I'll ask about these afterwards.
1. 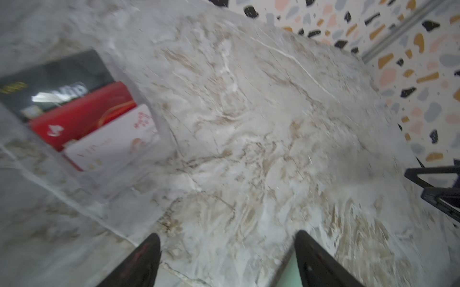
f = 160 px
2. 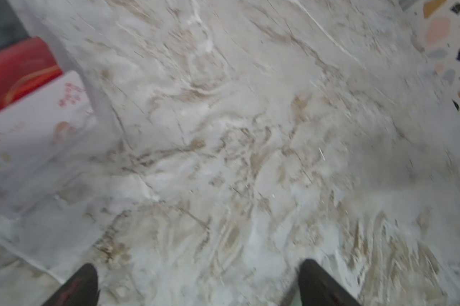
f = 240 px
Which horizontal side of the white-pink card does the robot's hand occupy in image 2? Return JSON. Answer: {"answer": "right"}
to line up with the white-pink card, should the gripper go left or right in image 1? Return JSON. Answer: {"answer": "left"}
